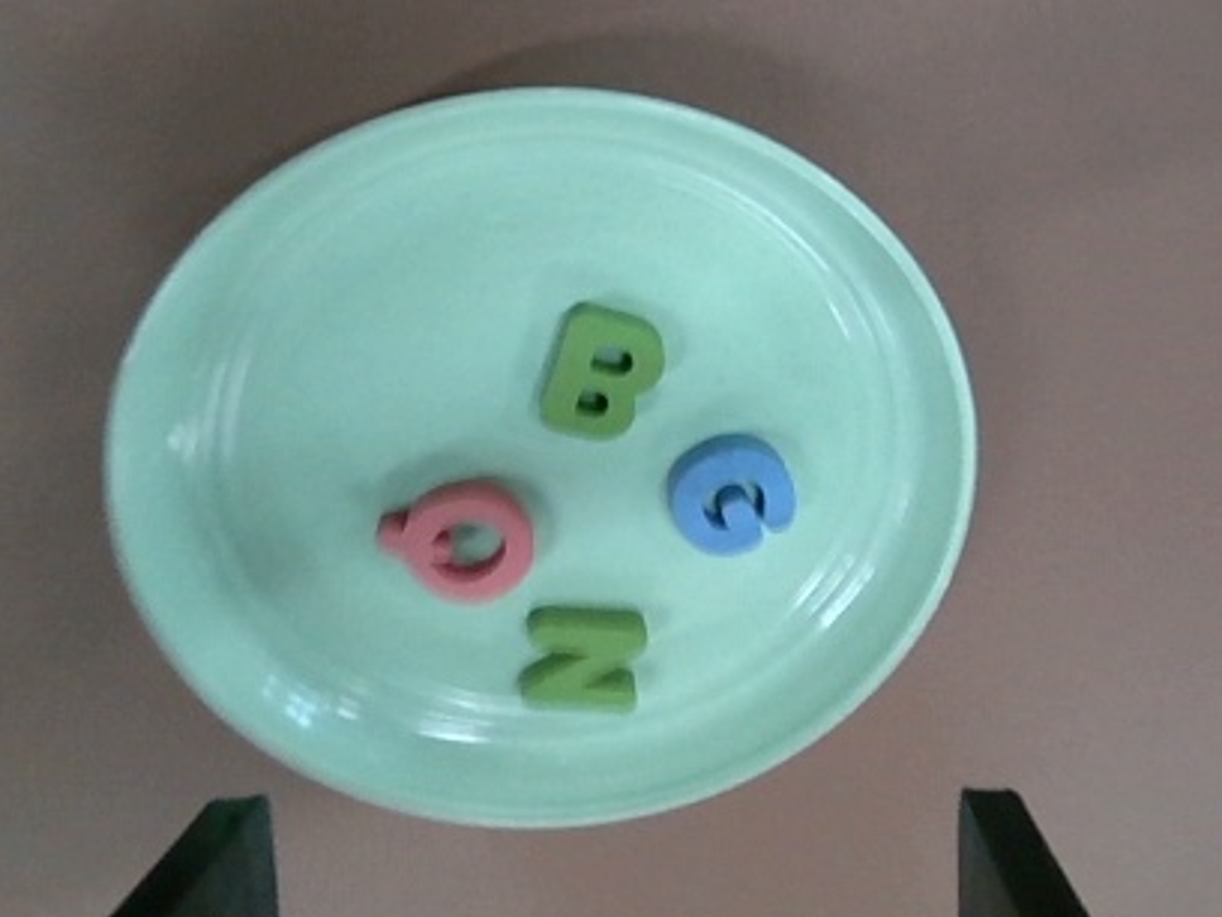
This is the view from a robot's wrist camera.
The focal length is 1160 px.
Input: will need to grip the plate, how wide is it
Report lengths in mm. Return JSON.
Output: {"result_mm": 195}
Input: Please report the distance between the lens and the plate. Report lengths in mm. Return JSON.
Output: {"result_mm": 270}
